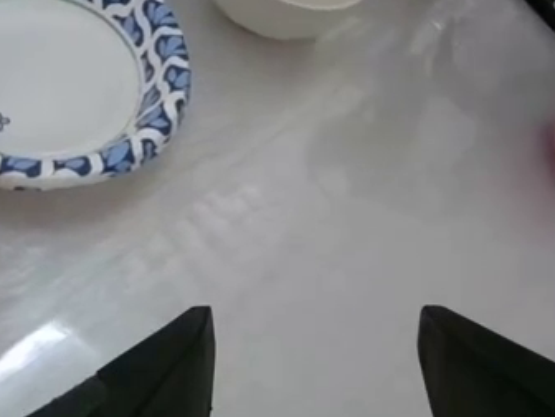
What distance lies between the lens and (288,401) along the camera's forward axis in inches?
13.20

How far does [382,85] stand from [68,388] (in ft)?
1.201

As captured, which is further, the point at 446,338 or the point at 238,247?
the point at 238,247

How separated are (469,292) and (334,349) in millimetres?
136

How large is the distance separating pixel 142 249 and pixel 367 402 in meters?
0.182

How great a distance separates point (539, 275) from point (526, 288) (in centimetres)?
2.3

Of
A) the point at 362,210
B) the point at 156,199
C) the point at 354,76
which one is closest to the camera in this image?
the point at 156,199

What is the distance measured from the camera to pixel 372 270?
405 mm

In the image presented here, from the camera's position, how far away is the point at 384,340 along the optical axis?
38.1 centimetres

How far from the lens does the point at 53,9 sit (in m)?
0.373

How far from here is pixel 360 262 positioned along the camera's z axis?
1.325 feet

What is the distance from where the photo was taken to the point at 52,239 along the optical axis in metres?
0.329

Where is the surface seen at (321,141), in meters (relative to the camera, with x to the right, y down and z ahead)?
(0.035, -0.054, 0.443)

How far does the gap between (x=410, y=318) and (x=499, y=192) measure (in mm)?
171

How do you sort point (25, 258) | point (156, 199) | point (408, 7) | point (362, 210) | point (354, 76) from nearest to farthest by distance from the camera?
point (25, 258) < point (156, 199) < point (362, 210) < point (354, 76) < point (408, 7)

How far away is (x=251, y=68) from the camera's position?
1.478 feet

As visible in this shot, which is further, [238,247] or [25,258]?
[238,247]

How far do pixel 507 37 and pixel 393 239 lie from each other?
0.330 metres

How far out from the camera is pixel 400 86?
508mm

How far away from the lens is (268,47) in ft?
1.537

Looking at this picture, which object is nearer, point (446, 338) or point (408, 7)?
point (446, 338)

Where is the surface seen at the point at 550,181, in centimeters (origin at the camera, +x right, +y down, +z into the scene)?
(26.6, -2.6, 52.7)

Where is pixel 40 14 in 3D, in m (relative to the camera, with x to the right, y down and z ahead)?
(-0.162, -0.132, 0.368)
